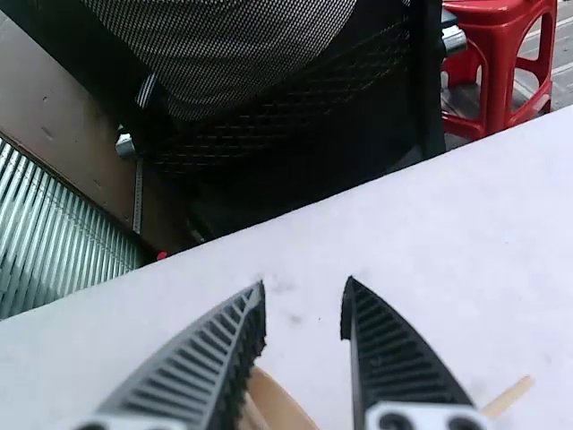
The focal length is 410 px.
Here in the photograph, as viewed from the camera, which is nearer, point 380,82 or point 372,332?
point 372,332

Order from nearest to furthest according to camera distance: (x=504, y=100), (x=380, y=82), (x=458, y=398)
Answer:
(x=458, y=398), (x=380, y=82), (x=504, y=100)

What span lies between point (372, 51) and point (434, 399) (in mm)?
429

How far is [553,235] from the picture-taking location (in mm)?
207

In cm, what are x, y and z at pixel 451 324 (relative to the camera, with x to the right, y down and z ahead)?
(8.4, 5.5, 19.7)

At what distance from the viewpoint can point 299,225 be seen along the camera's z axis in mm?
250

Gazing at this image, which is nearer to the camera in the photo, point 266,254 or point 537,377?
point 537,377

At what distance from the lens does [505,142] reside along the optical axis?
24.1 cm

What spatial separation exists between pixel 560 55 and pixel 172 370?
1.55 metres

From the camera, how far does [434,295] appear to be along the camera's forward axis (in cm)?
20.6

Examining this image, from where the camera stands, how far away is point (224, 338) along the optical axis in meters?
0.10

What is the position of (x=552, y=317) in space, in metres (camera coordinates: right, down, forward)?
(0.126, 0.049, 0.187)

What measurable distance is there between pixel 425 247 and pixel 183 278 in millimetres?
143

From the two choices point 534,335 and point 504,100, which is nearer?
point 534,335

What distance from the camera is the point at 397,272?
0.22m

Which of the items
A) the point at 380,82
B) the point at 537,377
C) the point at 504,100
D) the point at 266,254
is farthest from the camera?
the point at 504,100

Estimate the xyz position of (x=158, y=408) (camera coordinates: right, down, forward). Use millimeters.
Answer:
(-23, 38, 79)

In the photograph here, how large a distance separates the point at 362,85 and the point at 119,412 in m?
0.45

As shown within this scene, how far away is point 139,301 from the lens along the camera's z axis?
0.824ft

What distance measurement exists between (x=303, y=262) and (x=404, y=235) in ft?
0.19

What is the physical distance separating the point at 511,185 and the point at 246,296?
18.1cm

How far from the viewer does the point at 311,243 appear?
0.791 feet

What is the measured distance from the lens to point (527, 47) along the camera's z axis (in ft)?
4.01
